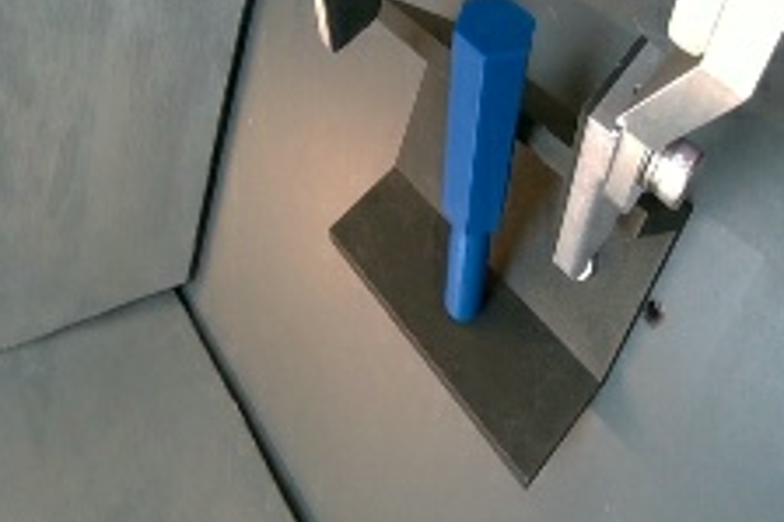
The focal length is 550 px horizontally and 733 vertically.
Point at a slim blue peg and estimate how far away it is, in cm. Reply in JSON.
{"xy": [495, 36], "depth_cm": 14.1}
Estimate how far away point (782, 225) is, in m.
0.168
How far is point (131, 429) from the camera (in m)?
0.368
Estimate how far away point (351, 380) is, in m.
0.298
